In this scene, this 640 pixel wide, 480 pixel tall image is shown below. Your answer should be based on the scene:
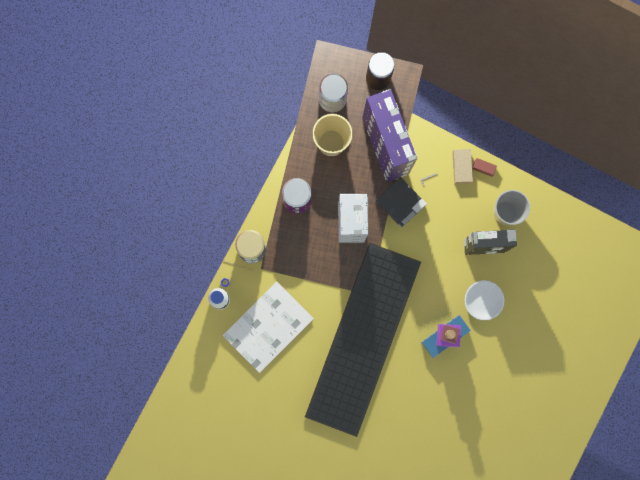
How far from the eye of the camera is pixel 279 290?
279.3 cm

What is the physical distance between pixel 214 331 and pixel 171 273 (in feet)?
3.09

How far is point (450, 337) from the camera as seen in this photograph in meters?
2.65

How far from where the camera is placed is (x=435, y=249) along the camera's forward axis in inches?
111.06

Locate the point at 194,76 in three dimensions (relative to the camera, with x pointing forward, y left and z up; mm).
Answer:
(3771, 396, 516)

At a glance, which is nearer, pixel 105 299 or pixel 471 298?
pixel 471 298

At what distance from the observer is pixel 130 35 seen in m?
3.78

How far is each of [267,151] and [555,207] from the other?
46.54 inches

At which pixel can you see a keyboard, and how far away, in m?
(363,339), 2.779 m

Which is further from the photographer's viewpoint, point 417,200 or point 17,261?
point 17,261

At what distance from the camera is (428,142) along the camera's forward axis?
2.85 m

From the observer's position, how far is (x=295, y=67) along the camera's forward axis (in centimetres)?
377.9

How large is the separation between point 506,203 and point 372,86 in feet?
1.38

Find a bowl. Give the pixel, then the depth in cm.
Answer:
[484, 300], 280.5 cm

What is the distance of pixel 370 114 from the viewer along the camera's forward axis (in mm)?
2676

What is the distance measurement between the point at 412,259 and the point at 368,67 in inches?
18.02

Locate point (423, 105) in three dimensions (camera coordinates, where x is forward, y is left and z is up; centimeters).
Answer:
(377.1, -32.7, 42.4)

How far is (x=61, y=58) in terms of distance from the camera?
377.2 cm
